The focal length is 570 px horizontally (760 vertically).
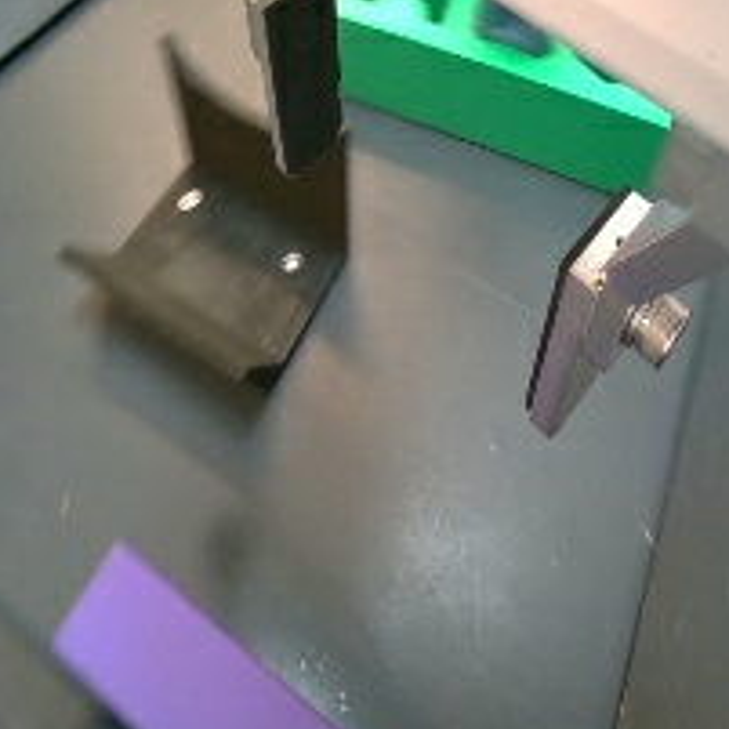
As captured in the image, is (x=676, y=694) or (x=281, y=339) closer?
(x=676, y=694)

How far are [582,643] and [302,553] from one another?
0.448ft

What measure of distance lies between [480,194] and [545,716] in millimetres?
245

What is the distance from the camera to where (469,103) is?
0.382 m

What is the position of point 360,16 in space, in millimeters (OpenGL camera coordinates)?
(-2, 176, -379)

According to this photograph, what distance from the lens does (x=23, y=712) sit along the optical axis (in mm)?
227

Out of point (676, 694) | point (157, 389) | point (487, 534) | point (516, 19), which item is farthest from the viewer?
point (516, 19)

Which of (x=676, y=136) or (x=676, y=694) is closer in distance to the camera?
(x=676, y=694)

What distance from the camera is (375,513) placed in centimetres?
28.6

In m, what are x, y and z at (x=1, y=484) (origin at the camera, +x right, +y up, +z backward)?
(-0.182, -0.045, -0.291)

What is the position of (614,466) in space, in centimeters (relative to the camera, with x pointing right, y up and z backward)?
(13.5, -4.1, -29.8)

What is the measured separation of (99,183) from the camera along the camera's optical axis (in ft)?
1.241

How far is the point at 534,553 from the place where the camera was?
0.913ft

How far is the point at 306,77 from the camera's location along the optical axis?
136mm

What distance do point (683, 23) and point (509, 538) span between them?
0.238 metres

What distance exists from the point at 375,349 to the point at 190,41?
0.259 meters

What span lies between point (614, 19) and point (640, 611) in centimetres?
25.1

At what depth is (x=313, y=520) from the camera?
11.20 inches

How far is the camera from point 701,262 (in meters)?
0.091

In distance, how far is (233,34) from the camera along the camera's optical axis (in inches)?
17.69

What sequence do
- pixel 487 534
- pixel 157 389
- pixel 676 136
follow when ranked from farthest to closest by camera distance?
pixel 676 136 > pixel 157 389 > pixel 487 534

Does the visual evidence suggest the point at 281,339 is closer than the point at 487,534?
No

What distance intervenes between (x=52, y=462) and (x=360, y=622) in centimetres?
16.9
